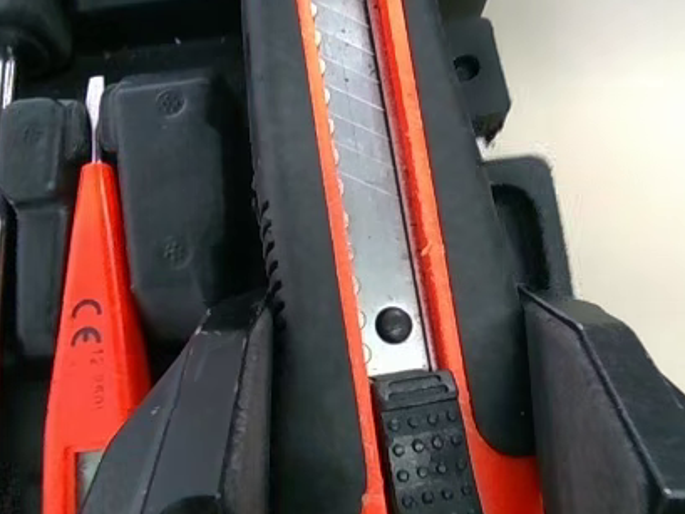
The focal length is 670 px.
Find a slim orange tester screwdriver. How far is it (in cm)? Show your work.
Position in the image: (101, 367)
Edge pixels: (59, 335), (143, 346)
Size in the image = sqrt((143 - 59)**2 + (346 - 335)**2) = 85 px
Real size ~ 1.4 cm
Depth = focal length * real size / size in the image = 670 * 1.4 / 85 = 11.0 cm
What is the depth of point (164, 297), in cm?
10.9
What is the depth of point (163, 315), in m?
0.110
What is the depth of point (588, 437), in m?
0.073
